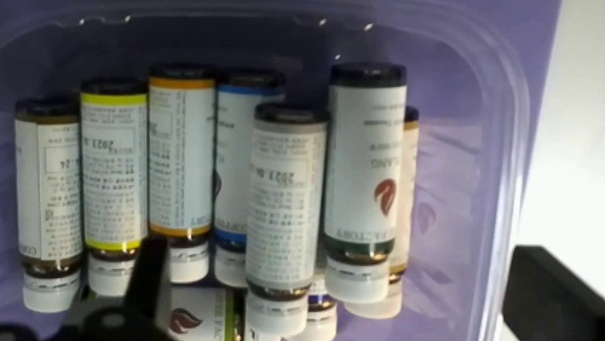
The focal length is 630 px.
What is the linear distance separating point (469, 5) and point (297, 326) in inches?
5.17

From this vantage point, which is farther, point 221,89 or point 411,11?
point 411,11

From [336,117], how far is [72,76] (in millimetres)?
102

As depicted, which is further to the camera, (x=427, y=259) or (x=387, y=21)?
(x=427, y=259)

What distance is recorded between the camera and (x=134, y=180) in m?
0.215

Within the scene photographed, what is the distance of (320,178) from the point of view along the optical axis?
8.12 inches

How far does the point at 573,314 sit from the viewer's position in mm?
137

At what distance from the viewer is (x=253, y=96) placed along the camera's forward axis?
0.700 ft

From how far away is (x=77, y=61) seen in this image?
228 millimetres

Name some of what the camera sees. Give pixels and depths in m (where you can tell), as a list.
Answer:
- clear bowl (497, 163)
- crosswise bottle (198, 315): 0.231 m

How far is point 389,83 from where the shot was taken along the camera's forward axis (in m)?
0.202

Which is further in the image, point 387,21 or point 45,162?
point 387,21

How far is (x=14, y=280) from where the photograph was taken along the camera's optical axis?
0.792 ft

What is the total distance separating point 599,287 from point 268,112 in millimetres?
163

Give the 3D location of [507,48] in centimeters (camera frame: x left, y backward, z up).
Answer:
(-7.4, -24.3, 4.5)

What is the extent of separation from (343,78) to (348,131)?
1.7 cm

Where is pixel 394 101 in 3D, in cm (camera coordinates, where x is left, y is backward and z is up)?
(-2.8, -20.3, 2.1)

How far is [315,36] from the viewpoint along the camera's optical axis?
235 mm
